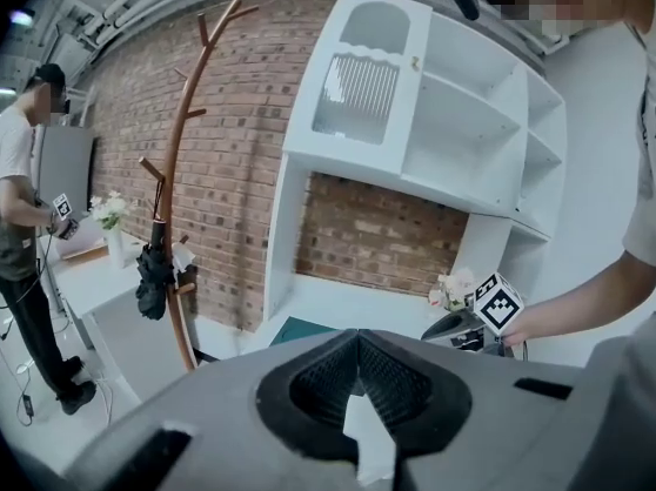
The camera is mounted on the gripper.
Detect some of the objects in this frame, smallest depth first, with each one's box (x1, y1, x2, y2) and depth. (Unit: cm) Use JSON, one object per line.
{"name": "dark green mat", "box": [269, 317, 335, 347], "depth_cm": 43.8}
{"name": "white flower bouquet", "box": [429, 268, 475, 311], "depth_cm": 52.3}

